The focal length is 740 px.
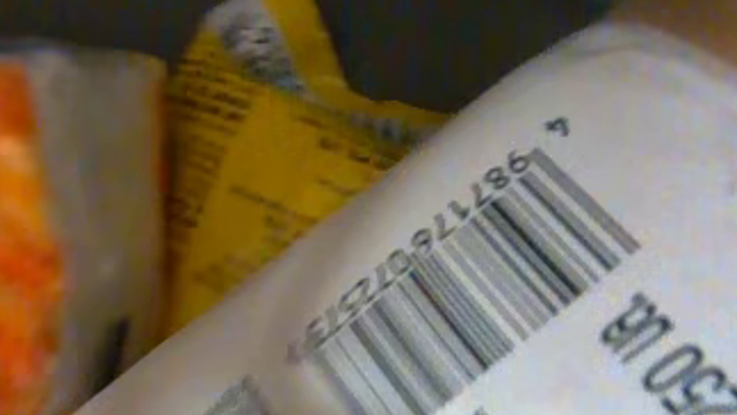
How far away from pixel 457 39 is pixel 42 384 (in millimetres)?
84

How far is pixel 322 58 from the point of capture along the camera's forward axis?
127mm

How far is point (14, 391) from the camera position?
86 millimetres

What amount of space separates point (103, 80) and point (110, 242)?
2.1 centimetres

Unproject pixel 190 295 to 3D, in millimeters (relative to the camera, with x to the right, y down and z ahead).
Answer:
(-27, 13, 108)

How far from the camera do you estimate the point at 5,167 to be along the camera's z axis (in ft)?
0.28

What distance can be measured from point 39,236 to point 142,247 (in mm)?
17

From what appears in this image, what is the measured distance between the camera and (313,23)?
0.417 feet

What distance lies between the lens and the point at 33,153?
8.4 cm

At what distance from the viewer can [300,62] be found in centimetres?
12.5

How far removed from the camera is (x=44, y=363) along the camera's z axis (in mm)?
87

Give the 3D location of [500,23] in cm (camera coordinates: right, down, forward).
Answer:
(2.0, -2.9, 12.8)

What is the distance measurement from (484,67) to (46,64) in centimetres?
7.1

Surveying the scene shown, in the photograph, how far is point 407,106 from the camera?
12.6cm

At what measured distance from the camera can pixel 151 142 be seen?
103 millimetres

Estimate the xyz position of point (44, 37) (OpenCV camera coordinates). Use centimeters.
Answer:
(-5.9, -3.2, 13.1)

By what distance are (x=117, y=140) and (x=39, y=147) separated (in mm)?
13
